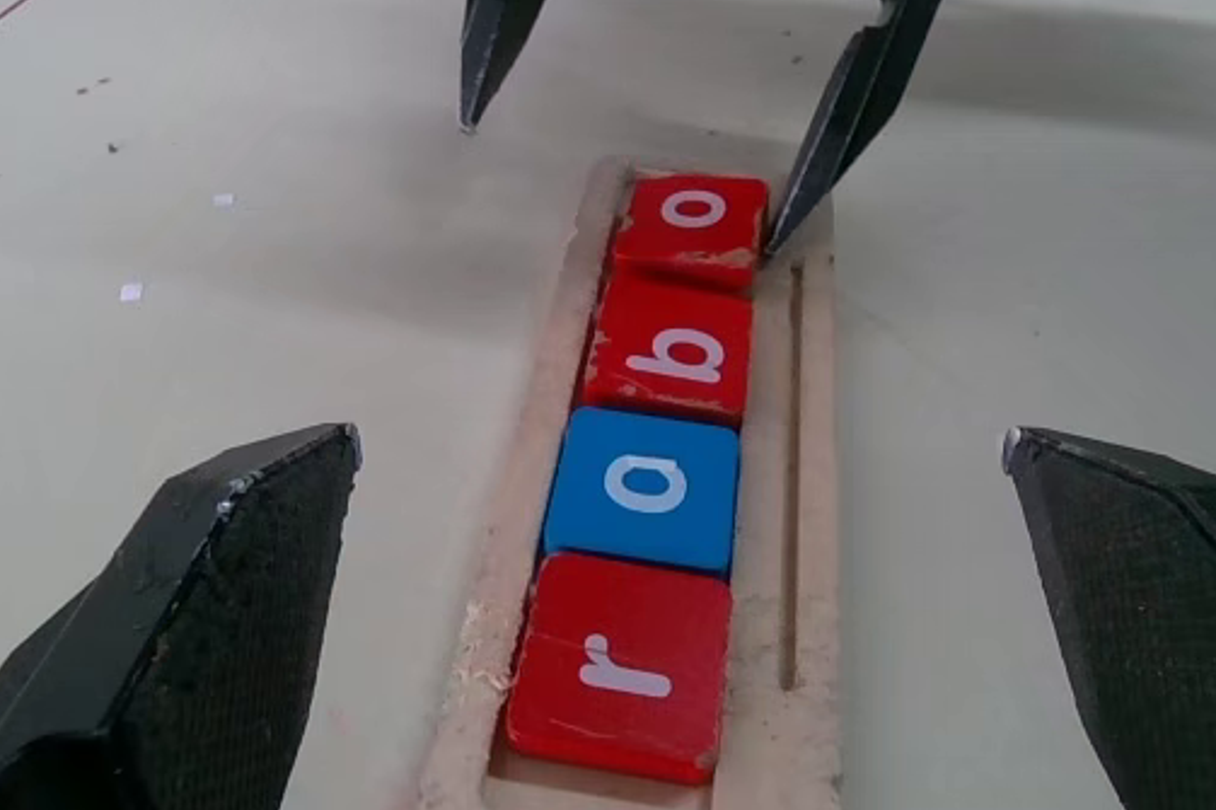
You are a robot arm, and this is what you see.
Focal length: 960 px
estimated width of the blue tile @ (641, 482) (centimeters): 3
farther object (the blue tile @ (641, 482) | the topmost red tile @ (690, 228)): topmost red tile
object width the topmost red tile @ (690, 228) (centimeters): 3
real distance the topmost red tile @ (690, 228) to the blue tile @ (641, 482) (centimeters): 7
